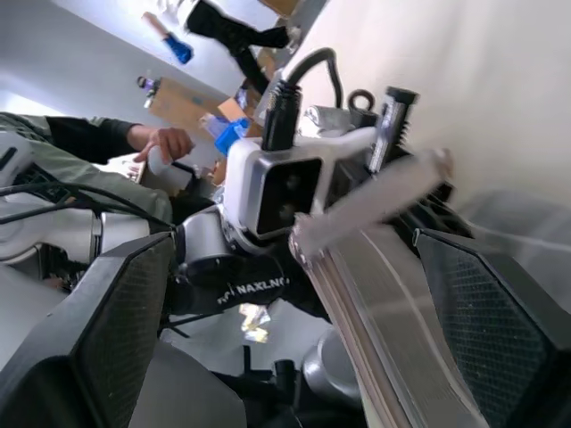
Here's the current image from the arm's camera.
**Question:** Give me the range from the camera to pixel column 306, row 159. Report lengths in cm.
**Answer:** 19.0

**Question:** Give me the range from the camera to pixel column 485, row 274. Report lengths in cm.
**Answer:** 7.2

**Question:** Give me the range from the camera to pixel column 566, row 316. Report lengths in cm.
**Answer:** 6.1

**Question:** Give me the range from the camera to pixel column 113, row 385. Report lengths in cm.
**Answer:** 6.5

